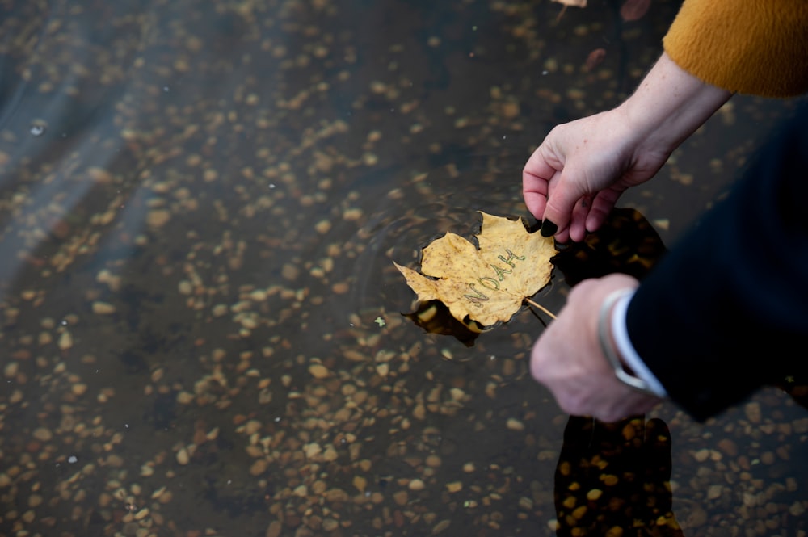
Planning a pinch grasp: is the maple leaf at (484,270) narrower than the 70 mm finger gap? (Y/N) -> N
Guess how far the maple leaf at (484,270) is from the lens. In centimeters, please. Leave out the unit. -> 78.0
